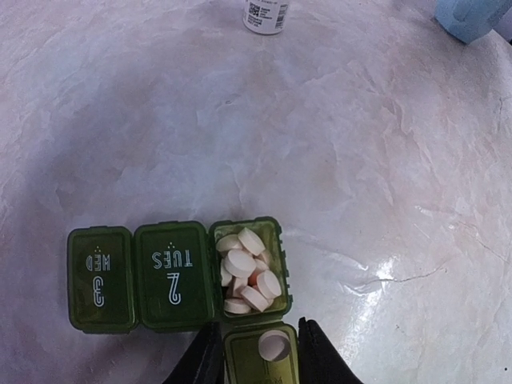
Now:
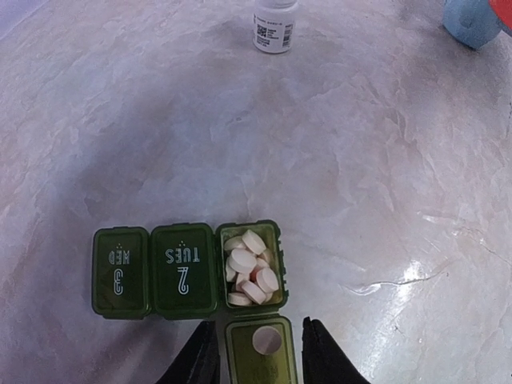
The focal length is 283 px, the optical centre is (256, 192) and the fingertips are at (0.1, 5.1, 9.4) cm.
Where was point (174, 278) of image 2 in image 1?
[163, 285]
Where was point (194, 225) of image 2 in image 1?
[183, 223]
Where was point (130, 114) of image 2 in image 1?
[107, 94]
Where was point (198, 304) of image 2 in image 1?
[192, 315]
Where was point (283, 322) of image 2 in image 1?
[288, 331]
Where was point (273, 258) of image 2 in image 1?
[272, 258]
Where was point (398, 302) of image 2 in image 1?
[399, 300]
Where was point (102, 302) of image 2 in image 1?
[80, 314]
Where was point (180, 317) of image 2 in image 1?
[172, 330]
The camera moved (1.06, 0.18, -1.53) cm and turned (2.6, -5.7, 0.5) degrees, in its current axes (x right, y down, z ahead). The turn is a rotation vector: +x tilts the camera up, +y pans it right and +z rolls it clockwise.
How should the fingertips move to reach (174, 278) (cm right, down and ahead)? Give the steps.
Match in image 1: (163, 285)
Lens distortion: large, but it mostly cancels out here
With the camera's turn undone = (163, 285) rotated by (-2.6, 5.7, -0.5) degrees = (193, 297)
Disparity in x = 193 − 174 = 19 px
Pixels from centre = 193 − 256 = -63 px
Depth = (focal length × move right − pixels from centre × move ahead) / disparity = (283 × 1.06 − (-63) × (-1.53)) / 19 = (299.98 − 96.39) / 19 = 203.59 / 19 = 10.7 cm
Right of the camera ≈ -3.3 cm
Down from the camera ≈ 3.4 cm
Offset = (right, down, depth) − fingertips = (-3.3, 3.4, 10.7) − (0.1, 5.1, 9.4) = (-3.4, -1.7, 1.3) cm
Would closing now pinch that exact spot? no
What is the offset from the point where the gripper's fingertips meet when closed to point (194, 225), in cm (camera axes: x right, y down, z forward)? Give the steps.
Match in image 1: (183, 223)
Lens distortion: small
With the camera's turn undone = (183, 223) rotated by (-2.6, 5.7, -0.5) degrees = (212, 236)
Disparity in x = 212 − 194 = 18 px
Pixels from centre = 212 − 256 = -44 px
Depth = (focal length × move right − pixels from centre × move ahead) / disparity = (283 × 1.06 − (-44) × (-1.53)) / 18 = (299.98 − 67.32) / 18 = 232.66 / 18 = 12.9 cm
Right of the camera = (x − centre x) × depth / focal length = (194 − 256) × 12.9 / 283 = -2.8 cm
Down from the camera = (y − centre y) × depth / focal length = (225 − 192) × 12.9 / 283 = 1.5 cm
Offset = (right, down, depth) − fingertips = (-2.8, 1.5, 12.9) − (0.1, 5.1, 9.4) = (-2.9, -3.6, 3.5) cm
Would closing now pinch that exact spot? no
